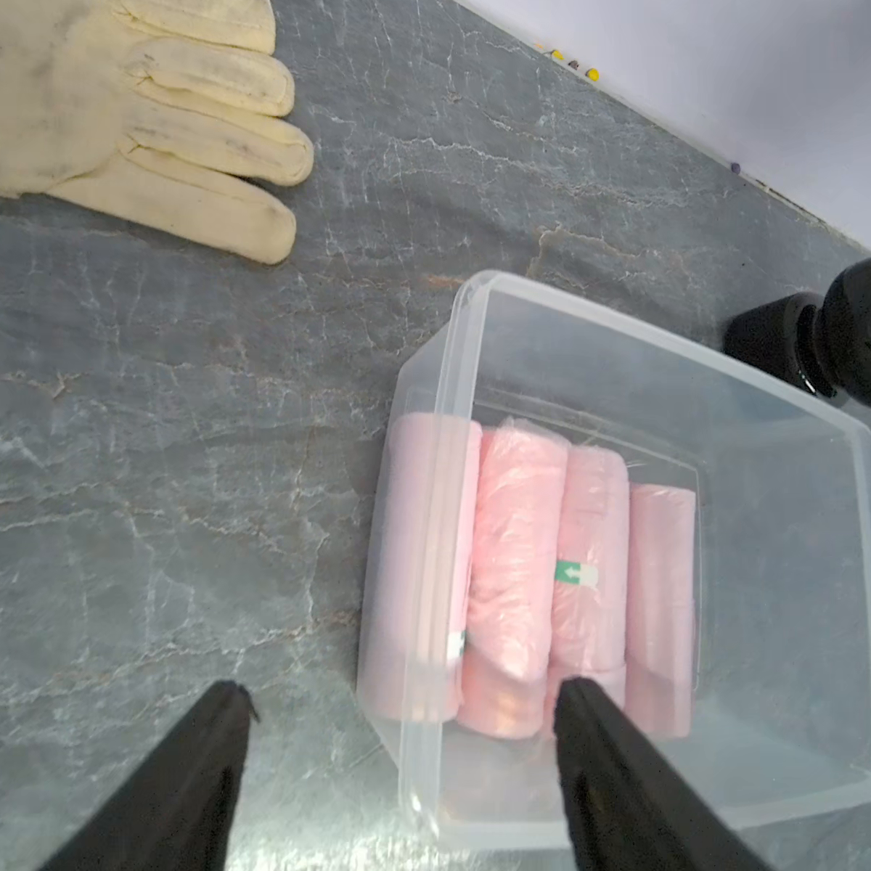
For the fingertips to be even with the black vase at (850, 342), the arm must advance 25.2 cm.
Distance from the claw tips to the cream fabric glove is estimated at 26.0 cm.
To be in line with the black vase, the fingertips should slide 30.6 cm right.
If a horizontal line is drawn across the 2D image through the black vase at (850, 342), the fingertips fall below it.
